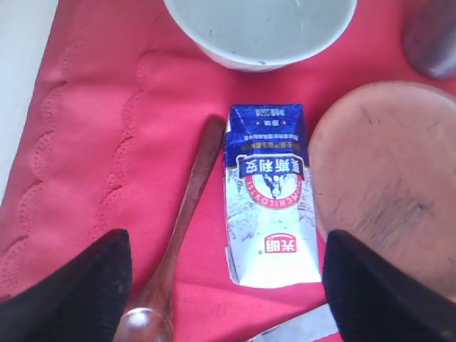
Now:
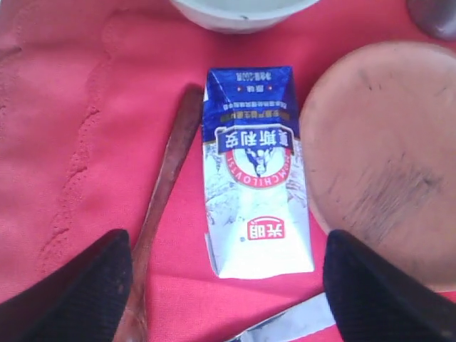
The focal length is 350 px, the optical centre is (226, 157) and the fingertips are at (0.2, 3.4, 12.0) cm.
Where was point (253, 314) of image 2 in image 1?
[266, 320]
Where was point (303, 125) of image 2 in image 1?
[312, 153]
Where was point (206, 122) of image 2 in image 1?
[229, 150]
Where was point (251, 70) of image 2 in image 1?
[268, 106]
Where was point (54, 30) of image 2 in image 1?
[95, 66]
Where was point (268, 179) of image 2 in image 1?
[283, 201]
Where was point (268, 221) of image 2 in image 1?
[282, 237]
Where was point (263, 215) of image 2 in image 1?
[278, 231]
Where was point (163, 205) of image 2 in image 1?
[188, 221]
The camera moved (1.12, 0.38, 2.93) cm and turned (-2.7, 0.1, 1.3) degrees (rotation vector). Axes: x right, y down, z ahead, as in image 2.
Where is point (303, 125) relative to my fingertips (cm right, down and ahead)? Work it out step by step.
Match in image 1: (312, 153)
Lens distortion: small
Without the rotation = (312, 153) rotated by (2.7, -0.1, -1.3) degrees = (311, 135)
Parallax in y = 135 - 125 = 10 px
Pixels from centre = 135 - 157 = -22 px
Depth = (focal length * move down - pixels from centre * move ahead) / parallax = (350 * 0.38 - (-22) * 2.93) / 10 = (133 - (-64.46)) / 10 = 197.46 / 10 = 19.7 cm
Right of the camera = (x - centre x) * depth / focal length = (303 - 226) * 19.7 / 350 = 4.3 cm
Down from the camera = (y - centre y) * depth / focal length = (125 - 157) * 19.7 / 350 = -1.8 cm
From the fingertips = (right, down, depth) - fingertips = (4.3, -1.8, 19.7) - (0.2, 3.4, 12.0) = (4.1, -5.2, 7.7) cm
If I closed now, would that point be between the fingertips? no
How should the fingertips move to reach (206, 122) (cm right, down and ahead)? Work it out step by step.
Match in image 1: (229, 150)
Lens distortion: small
Without the rotation = (229, 150) rotated by (2.7, -0.1, -1.3) degrees = (228, 133)
Parallax in x = 228 - 206 = 22 px
Pixels from centre = 228 - 226 = 2 px
Depth = (focal length * move right - pixels from centre * move ahead) / parallax = (350 * 1.12 - 2 * 2.93) / 22 = (392 - 5.86) / 22 = 386.14 / 22 = 17.6 cm
Right of the camera = (x - centre x) * depth / focal length = (206 - 226) * 17.6 / 350 = -1.0 cm
Down from the camera = (y - centre y) * depth / focal length = (122 - 157) * 17.6 / 350 = -1.8 cm
From the fingertips = (right, down, depth) - fingertips = (-1.0, -1.8, 17.6) - (0.2, 3.4, 12.0) = (-1.2, -5.2, 5.6) cm
If I closed now, would that point be between the fingertips? no
